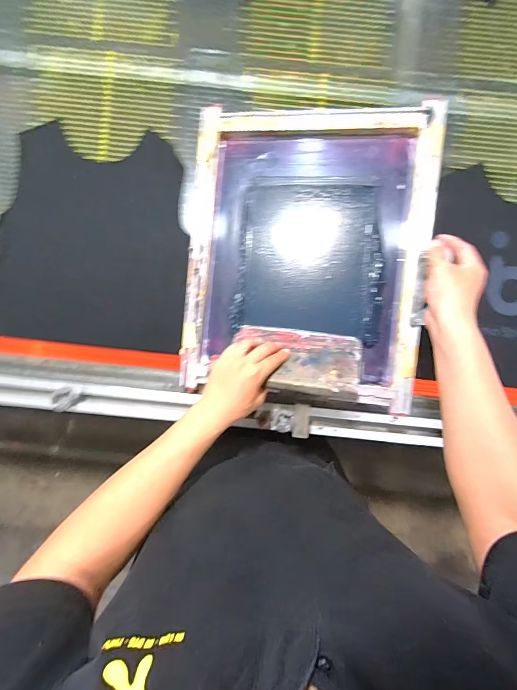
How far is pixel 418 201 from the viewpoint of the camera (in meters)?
0.514

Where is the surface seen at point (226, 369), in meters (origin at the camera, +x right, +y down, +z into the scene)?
(-0.046, 0.035, 0.461)

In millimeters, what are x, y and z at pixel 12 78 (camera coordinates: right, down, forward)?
(-468, -507, 608)

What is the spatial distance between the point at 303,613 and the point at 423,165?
59.7 cm

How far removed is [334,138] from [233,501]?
0.584m

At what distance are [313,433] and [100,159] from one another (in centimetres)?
64.8

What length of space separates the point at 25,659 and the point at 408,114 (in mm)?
770

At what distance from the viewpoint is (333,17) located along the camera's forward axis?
58.5 cm

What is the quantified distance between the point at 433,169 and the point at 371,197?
0.314 feet

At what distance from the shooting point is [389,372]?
0.547 meters

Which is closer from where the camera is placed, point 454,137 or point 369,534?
point 369,534

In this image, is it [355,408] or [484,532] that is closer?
[484,532]

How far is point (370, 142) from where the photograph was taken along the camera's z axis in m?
0.534

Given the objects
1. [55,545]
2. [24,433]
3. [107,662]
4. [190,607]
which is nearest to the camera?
[107,662]

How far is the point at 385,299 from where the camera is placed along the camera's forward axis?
54.7 centimetres

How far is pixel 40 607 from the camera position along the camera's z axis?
0.252m

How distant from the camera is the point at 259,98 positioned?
0.609 m

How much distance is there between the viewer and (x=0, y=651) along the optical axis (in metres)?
0.222

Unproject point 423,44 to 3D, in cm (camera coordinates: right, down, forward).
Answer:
(31.9, -57.9, 61.7)

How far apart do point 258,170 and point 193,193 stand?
0.125 meters

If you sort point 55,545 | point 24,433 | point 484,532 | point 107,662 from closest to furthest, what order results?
point 107,662
point 55,545
point 484,532
point 24,433

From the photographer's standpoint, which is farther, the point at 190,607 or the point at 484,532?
the point at 484,532

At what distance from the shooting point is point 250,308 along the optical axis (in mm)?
592
